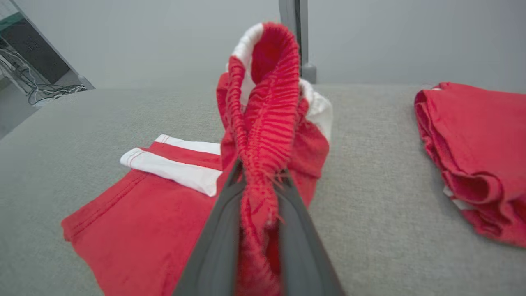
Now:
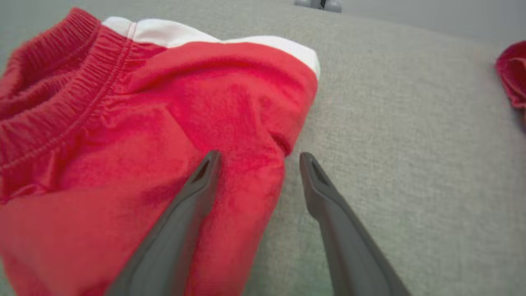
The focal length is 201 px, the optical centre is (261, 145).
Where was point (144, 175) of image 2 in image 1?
[169, 221]
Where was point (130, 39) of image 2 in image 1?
[159, 141]
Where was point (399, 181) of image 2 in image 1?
[325, 207]
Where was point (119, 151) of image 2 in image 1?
[155, 208]
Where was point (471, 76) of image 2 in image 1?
[391, 121]
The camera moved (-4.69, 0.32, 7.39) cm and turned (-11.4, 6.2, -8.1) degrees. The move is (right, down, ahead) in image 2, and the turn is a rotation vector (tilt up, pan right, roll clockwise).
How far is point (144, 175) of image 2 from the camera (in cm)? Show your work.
Match in image 1: (169, 221)
Lens distortion: small
With the camera's turn undone = (169, 221) rotated by (11.4, -6.2, 8.1) degrees = (139, 166)
Parallax in y = 166 − 175 = -9 px, too small to triangulate
Estimated depth ≈ 10.2 cm
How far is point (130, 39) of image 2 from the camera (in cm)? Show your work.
Match in image 1: (159, 141)
Lens distortion: small
With the camera's turn undone = (159, 141) rotated by (11.4, -6.2, 8.1) degrees = (131, 81)
Parallax in y = 81 − 39 = 42 px
Pixels from centre = 81 − 145 = -64 px
Depth = (focal length × move down − pixels from centre × move ahead) / parallax = (201 × 0.32 − (-64) × 7.39) / 42 = (64.32 − (-472.96)) / 42 = 537.28 / 42 = 12.8 cm
